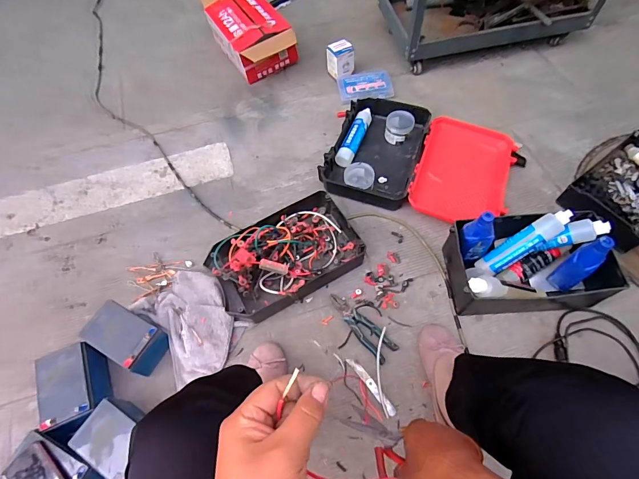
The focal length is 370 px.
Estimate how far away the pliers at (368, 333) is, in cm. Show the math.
Edge pixels: (335, 294), (392, 351)
True size parallel to the image plane ≈ 18.7 cm
Size in the image = √((392 − 335)² + (351 − 294)²) = 81 px
Distance = focal length × true size ÷ size in the image = 370 × 18.7 ÷ 81 = 85.4 cm
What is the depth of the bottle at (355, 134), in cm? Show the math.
Edge pixels: (368, 108), (340, 166)
True size parallel to the image plane ≈ 19.9 cm
Size in the image = √((368 − 340)² + (166 − 108)²) = 64 px
Distance = focal length × true size ÷ size in the image = 370 × 19.9 ÷ 64 = 115.0 cm
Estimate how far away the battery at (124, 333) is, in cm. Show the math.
Edge pixels: (91, 318), (160, 360)
True size parallel to the image plane ≈ 17.9 cm
Size in the image = √((160 − 91)² + (360 − 318)²) = 81 px
Distance = focal length × true size ÷ size in the image = 370 × 17.9 ÷ 81 = 81.8 cm
